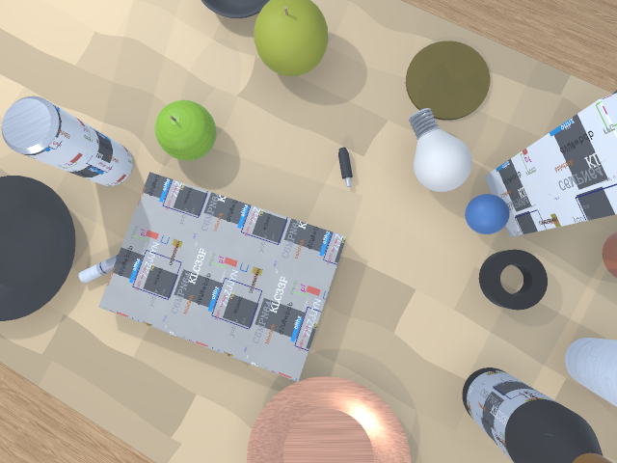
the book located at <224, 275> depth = 41.9 centimetres
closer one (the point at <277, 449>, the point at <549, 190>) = the point at <549, 190>
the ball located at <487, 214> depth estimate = 39.3 centimetres
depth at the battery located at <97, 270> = 44.6 centimetres
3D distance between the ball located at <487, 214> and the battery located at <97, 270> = 42.8 centimetres
